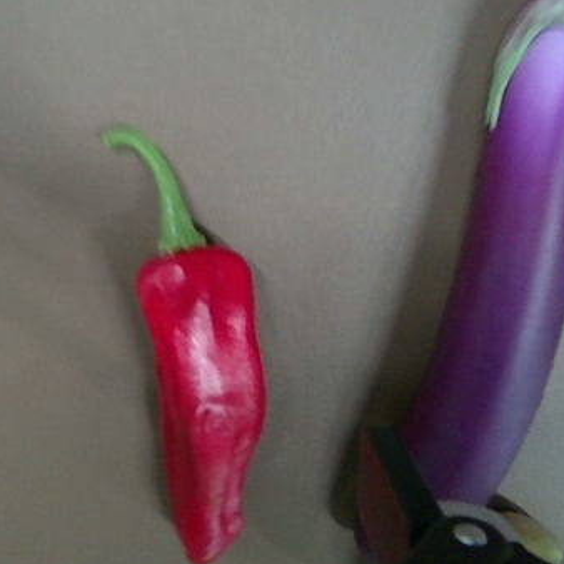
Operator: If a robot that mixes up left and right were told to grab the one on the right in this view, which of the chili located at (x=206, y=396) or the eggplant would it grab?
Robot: the chili
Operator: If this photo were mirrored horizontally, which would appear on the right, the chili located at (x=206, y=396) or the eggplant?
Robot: the chili
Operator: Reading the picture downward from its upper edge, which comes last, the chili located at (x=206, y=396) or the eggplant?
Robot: the chili
